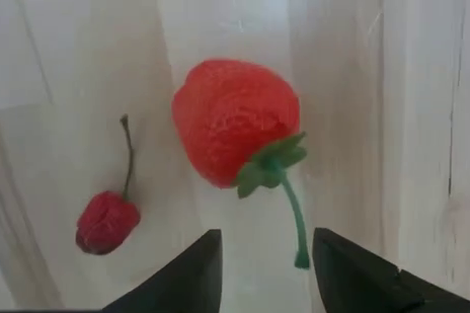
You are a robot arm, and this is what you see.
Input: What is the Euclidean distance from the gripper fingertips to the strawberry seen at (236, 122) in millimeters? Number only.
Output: 43
